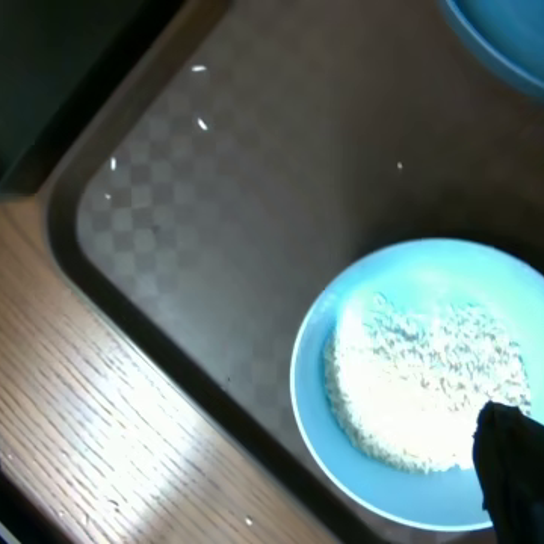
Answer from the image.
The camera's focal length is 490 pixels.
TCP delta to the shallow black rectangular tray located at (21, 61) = left 122 mm, up 64 mm, forward 243 mm
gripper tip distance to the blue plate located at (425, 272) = 172 mm
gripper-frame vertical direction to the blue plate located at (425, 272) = down
